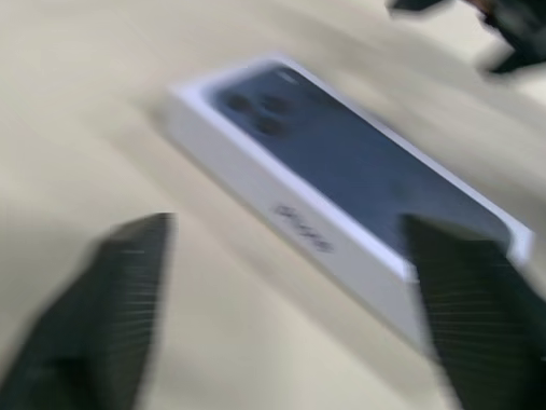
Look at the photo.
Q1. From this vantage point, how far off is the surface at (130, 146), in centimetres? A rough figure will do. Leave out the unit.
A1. 20

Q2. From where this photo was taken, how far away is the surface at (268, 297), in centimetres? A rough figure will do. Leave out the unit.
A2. 17

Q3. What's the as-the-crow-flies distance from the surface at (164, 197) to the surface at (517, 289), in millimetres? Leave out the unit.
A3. 146

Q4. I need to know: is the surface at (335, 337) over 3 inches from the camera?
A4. yes

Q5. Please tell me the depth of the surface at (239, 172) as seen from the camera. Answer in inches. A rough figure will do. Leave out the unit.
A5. 8

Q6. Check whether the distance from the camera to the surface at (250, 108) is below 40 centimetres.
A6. yes

